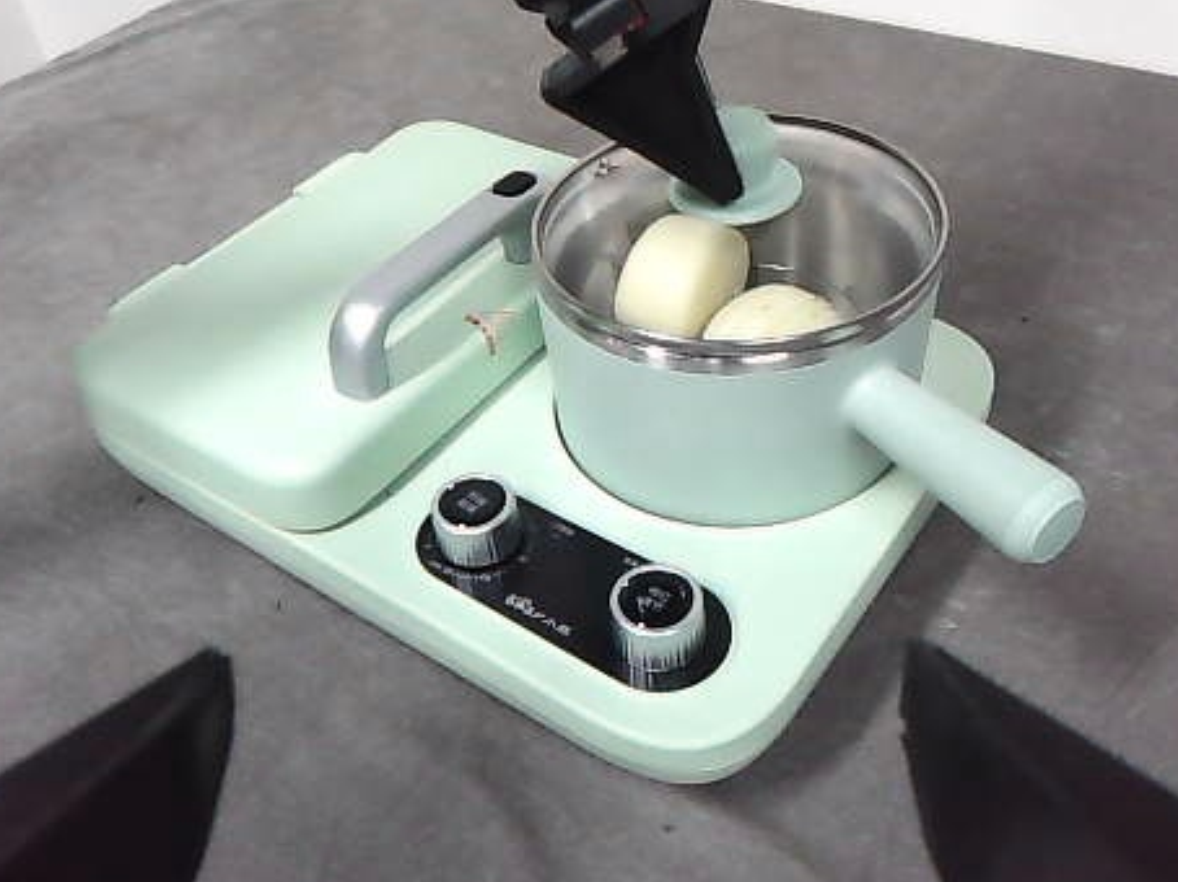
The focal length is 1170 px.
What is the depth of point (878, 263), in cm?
46.4
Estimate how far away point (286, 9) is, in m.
1.01
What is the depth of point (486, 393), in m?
0.52
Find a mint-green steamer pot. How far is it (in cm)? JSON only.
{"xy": [696, 431], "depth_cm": 42.2}
